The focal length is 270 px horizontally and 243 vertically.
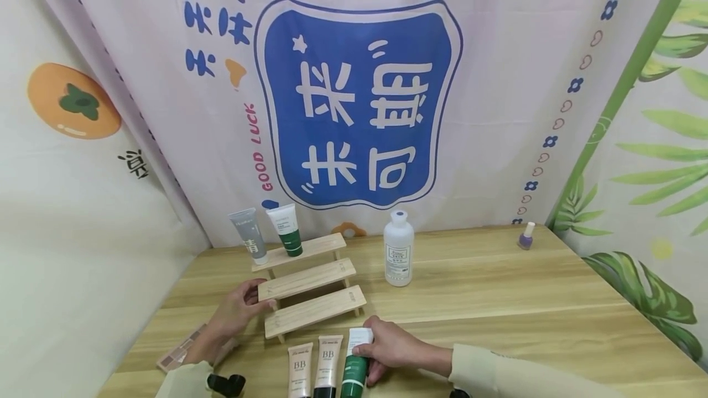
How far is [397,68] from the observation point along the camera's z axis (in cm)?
47.9

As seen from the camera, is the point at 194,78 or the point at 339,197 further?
the point at 339,197

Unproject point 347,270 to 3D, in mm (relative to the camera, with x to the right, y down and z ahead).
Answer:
(-31, 168, 566)

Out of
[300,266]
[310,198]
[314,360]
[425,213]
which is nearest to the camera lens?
[314,360]

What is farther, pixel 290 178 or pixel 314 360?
pixel 290 178

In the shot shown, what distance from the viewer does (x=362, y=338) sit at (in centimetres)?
49.1

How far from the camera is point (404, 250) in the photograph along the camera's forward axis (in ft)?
1.790

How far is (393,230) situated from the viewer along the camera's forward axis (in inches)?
20.90

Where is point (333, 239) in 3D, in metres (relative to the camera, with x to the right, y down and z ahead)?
(-0.064, 0.096, 0.582)

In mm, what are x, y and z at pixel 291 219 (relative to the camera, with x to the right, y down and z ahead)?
(-139, 43, 516)

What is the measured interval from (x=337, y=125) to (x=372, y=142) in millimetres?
88

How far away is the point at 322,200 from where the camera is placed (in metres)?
0.684

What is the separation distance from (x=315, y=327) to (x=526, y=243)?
0.561m

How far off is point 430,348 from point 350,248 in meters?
0.375

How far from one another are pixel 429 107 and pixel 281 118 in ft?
1.049

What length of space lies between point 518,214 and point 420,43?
0.582 meters

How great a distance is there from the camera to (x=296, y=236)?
21.26 inches

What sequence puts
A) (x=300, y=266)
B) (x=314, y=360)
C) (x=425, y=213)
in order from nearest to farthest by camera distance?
1. (x=314, y=360)
2. (x=300, y=266)
3. (x=425, y=213)

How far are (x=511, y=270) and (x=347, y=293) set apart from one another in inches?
15.59

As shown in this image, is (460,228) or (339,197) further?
(460,228)

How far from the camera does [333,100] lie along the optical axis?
0.530 meters

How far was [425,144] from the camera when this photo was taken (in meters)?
0.632

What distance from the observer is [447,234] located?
0.768m
